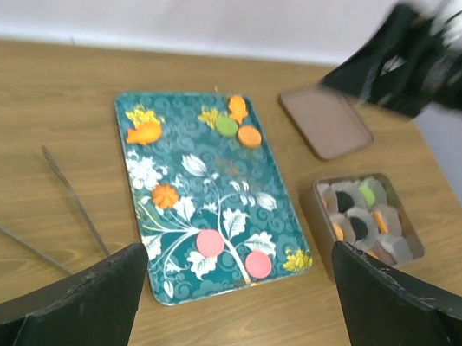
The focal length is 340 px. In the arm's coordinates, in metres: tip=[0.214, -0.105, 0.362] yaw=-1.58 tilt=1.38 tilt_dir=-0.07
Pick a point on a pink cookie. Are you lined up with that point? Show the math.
Pink cookie: at (257, 261)
Spot straight below the gripper: (154, 343)
Offset right in the image ≈ 0.145 m
Offset up in the image ≈ 0.126 m
Image right, in the arm's axes = (cos(yaw), sin(yaw)) = (cos(-1.58), sin(-1.58)) = (-0.009, -1.000)
Image up, in the arm's axes = (-sin(yaw), cos(yaw)) = (1.000, -0.009)
Move = offset right × image right + offset up × image up = 0.145 × (-0.009, -1.000) + 0.126 × (1.000, -0.009) = (0.125, -0.146) m
Goal = tip + move = (0.214, -0.105) + (0.125, -0.146) = (0.339, -0.251) m
Distance to move = √(0.125² + (-0.146)²) = 0.192 m
Lined up (within 0.02 m)? 0.192 ≥ 0.02, so no
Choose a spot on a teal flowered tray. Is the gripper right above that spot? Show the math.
Teal flowered tray: at (220, 231)
Spot straight below the gripper: (154, 343)
Offset right in the image ≈ 0.083 m
Offset up in the image ≈ 0.172 m
Image right, in the arm's axes = (cos(yaw), sin(yaw)) = (cos(-1.58), sin(-1.58)) = (-0.009, -1.000)
Image up, in the arm's axes = (-sin(yaw), cos(yaw)) = (1.000, -0.009)
Move = offset right × image right + offset up × image up = 0.083 × (-0.009, -1.000) + 0.172 × (1.000, -0.009) = (0.171, -0.085) m
Goal = tip + move = (0.214, -0.105) + (0.171, -0.085) = (0.385, -0.190) m
Distance to move = √(0.171² + (-0.085)²) = 0.191 m
Lined up (within 0.02 m)? 0.191 ≥ 0.02, so no
